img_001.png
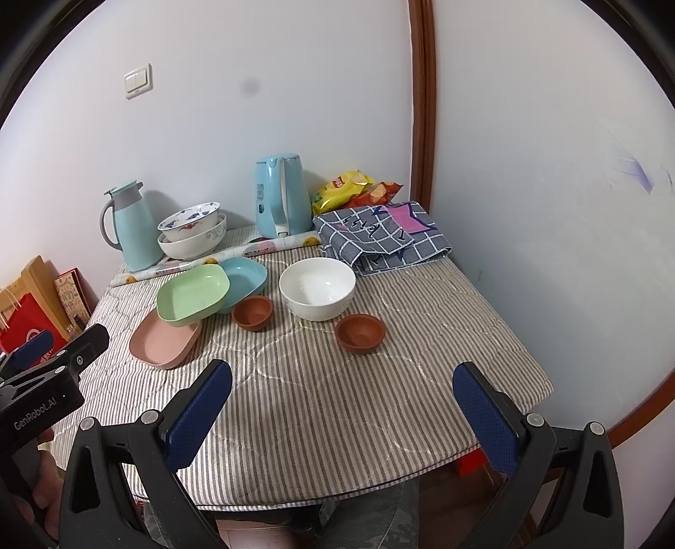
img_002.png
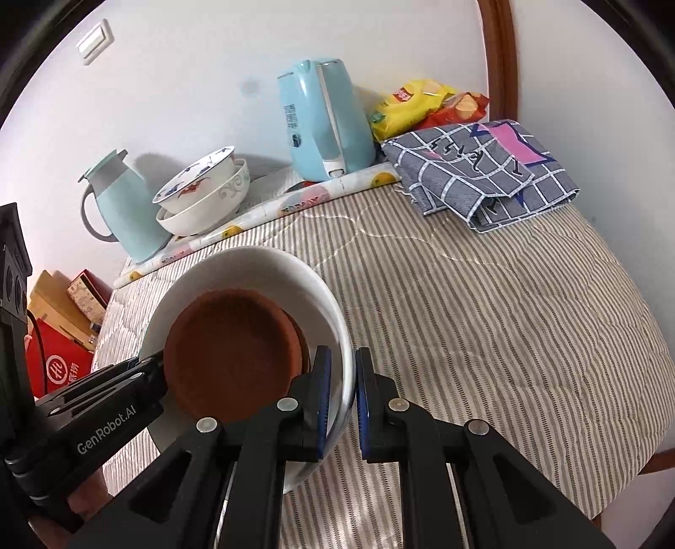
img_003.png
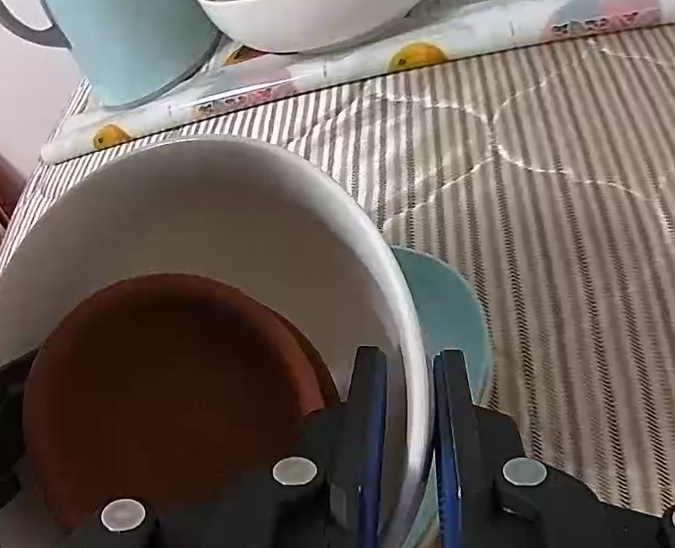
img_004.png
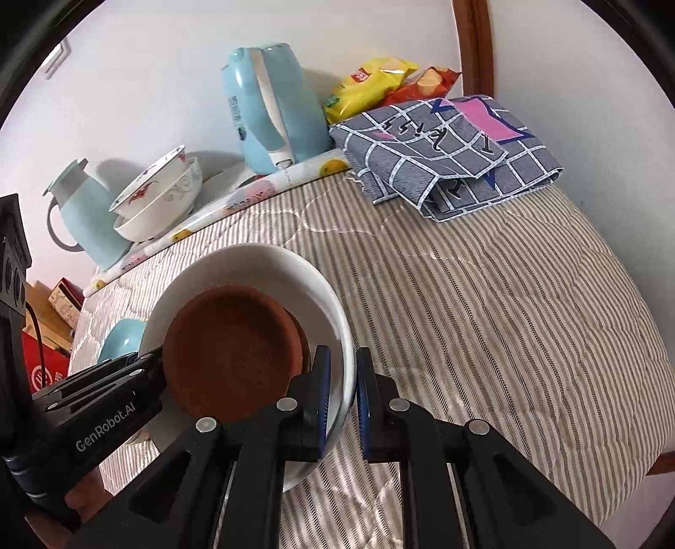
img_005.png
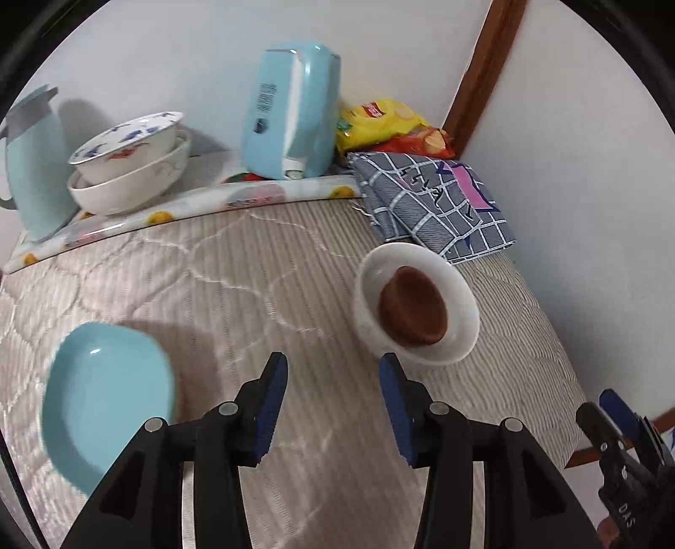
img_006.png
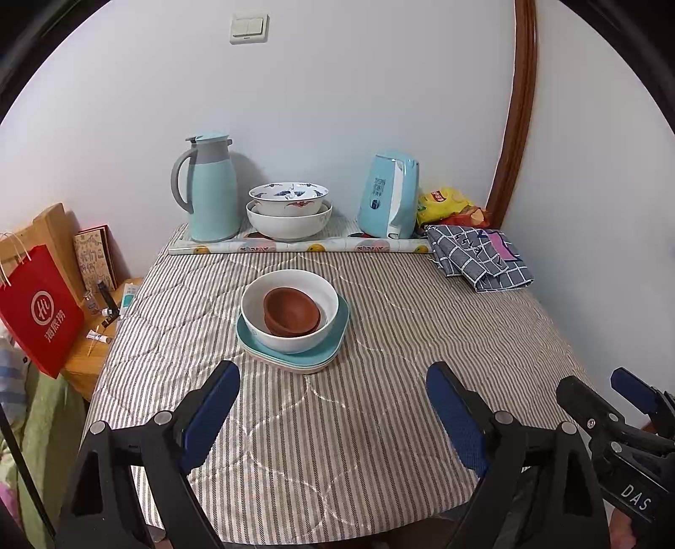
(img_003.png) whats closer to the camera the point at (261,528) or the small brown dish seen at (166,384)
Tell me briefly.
The point at (261,528) is the nearer one.

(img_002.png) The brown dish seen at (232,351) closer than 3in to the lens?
no

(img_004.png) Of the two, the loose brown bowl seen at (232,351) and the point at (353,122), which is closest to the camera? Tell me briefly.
The nearer one is the loose brown bowl seen at (232,351).

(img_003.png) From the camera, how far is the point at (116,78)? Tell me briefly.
16.4in from the camera.

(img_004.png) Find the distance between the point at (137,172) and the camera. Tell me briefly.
About 15.2in.

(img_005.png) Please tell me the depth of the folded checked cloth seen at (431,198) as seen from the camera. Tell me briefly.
13.5in or so.

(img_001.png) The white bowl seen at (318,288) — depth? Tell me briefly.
It's roughly 17.9in from the lens.

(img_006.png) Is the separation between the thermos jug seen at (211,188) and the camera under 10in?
no

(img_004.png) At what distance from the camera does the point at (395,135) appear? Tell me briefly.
That's 10.7in.

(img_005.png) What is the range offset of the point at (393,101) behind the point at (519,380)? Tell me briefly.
That's about 5.1in.

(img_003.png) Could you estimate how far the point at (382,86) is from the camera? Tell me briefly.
13.4in, roughly.

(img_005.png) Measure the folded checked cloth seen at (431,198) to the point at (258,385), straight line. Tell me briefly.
The distance is about 13.7in.

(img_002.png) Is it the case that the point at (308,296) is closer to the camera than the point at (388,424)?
no

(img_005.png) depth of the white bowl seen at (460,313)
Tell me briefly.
Depth: 9.0in.

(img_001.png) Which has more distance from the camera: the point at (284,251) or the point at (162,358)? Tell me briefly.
It's the point at (284,251).

